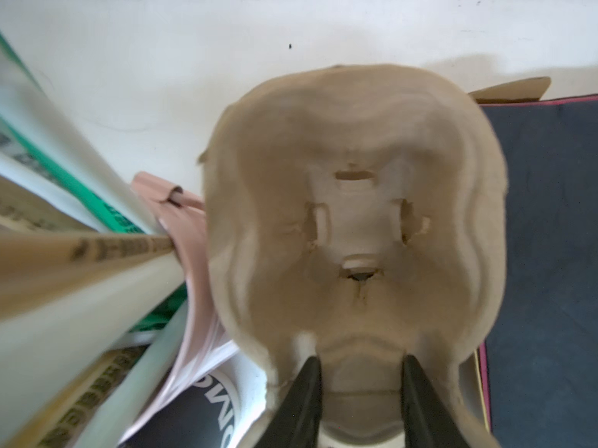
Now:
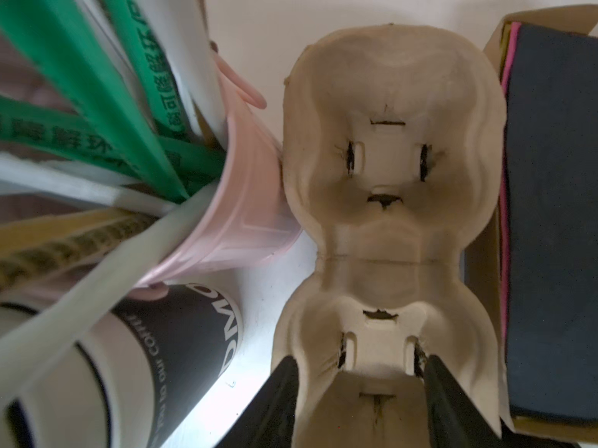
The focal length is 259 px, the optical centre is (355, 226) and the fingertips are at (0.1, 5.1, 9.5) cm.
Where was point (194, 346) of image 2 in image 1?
out of view
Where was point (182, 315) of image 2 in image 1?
[174, 422]
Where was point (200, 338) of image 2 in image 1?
[193, 440]
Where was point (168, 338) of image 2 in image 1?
out of view
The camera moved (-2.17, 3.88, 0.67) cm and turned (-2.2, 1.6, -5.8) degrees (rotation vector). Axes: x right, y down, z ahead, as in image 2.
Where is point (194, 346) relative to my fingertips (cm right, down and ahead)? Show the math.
In image 1: out of view, so can't triangulate
Estimated depth ~ 12.6 cm
Right of the camera ~ -7.9 cm
Down from the camera ~ 5.5 cm
From the fingertips = (right, down, depth) - fingertips = (-7.9, 5.5, 12.6) - (0.1, 5.1, 9.5) = (-8.0, 0.4, 3.1) cm
Between the fingers? no
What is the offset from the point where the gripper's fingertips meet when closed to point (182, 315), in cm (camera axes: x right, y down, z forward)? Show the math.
In image 1: (174, 422)
Lens distortion: small, but non-square pixels can throw off triangulation
Estimated depth ~ 12.9 cm
Right of the camera ~ -8.6 cm
Down from the camera ~ 4.1 cm
From the fingertips = (right, down, depth) - fingertips = (-8.6, 4.1, 12.9) - (0.1, 5.1, 9.5) = (-8.7, -1.0, 3.4) cm
Between the fingers? no
